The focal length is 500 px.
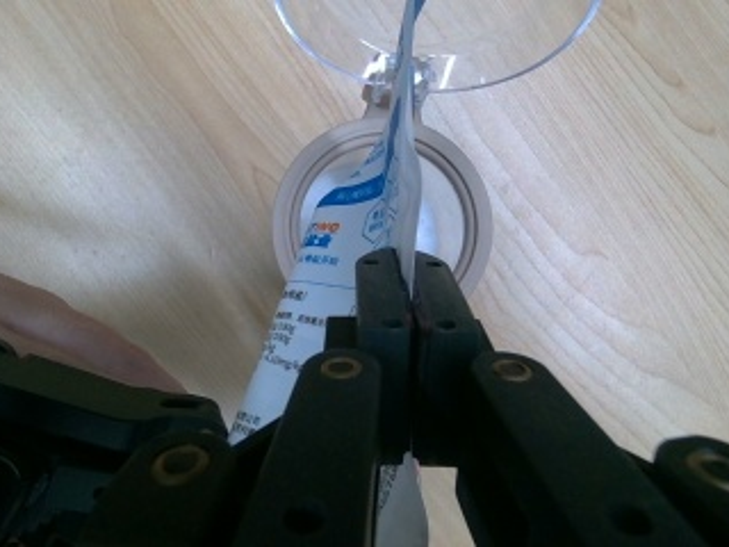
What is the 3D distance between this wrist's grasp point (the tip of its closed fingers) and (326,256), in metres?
0.047

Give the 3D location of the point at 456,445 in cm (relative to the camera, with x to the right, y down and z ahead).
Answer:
(1.5, 2.9, 8.3)

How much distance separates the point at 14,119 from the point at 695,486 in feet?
1.014

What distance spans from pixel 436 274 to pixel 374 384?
0.042 metres

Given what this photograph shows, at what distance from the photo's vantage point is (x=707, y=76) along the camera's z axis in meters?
0.283

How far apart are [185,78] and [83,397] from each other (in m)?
0.199

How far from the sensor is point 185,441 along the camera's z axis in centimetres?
6.0

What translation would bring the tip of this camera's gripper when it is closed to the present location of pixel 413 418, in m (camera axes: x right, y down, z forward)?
(0.001, 0.018, -0.027)

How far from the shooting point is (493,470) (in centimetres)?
6.7

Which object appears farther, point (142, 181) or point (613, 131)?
point (613, 131)

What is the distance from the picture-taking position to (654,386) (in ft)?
0.933

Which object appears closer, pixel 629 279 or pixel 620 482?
pixel 620 482

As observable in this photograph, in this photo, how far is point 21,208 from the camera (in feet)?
0.823

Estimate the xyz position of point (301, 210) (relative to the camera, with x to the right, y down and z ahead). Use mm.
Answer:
(-22, -22, 174)

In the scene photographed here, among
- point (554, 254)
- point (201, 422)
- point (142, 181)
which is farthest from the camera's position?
point (554, 254)

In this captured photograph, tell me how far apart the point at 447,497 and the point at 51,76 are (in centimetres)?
30.7

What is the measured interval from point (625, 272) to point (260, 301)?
20.4 cm

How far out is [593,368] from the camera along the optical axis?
281 millimetres

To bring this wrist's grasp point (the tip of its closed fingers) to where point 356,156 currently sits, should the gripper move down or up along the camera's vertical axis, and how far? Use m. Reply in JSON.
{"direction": "up", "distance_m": 0.048}

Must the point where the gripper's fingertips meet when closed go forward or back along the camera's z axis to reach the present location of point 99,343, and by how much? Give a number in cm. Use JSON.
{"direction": "forward", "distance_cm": 4.5}

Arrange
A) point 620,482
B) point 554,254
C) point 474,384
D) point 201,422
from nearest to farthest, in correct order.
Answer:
point 620,482 < point 474,384 < point 201,422 < point 554,254

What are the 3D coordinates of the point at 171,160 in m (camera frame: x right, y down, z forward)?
(-0.101, -0.059, 0.257)

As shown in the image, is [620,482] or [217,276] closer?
[620,482]

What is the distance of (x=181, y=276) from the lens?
259 mm

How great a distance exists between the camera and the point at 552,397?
2.67 inches

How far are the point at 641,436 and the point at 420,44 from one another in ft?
0.831

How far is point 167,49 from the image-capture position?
256mm
